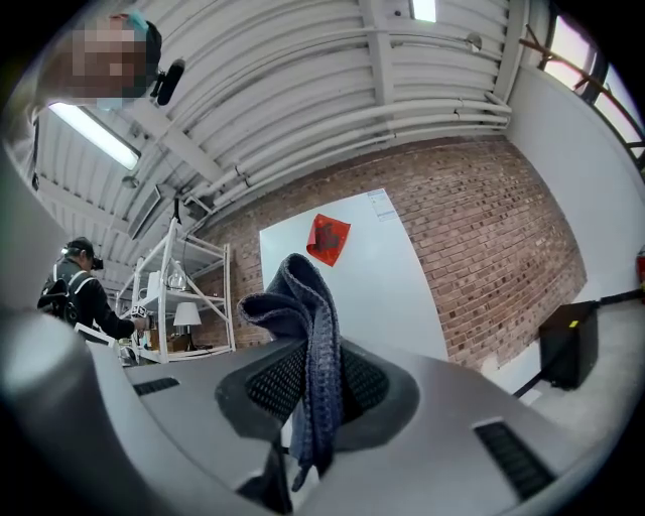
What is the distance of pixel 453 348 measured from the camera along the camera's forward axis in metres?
0.731

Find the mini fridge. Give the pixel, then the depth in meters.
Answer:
[373, 278], 0.433 meters

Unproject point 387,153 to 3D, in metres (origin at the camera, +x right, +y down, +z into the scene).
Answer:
(0.674, -1.092, 1.291)

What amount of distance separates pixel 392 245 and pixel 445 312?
2.632 feet

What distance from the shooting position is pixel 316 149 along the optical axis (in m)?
1.195

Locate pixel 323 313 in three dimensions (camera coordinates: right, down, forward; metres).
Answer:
(0.001, 0.033, 0.094)

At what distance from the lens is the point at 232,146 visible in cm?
126.2

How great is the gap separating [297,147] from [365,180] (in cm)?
69.2

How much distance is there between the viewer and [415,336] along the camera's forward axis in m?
0.358

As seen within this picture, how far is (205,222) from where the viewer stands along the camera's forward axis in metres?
1.645

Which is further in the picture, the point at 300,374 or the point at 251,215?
the point at 251,215

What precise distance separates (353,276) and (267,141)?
5.670ft

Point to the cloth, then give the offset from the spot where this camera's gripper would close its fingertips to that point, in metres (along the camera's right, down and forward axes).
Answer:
(312, 343), offset (0.002, -0.002, -0.018)

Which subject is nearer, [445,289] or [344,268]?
[344,268]

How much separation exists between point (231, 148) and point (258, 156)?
513mm

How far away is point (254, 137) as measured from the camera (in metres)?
1.252

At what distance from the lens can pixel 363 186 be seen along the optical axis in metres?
1.248

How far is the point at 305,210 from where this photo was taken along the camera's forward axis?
1.349 metres

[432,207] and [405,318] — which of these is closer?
[405,318]
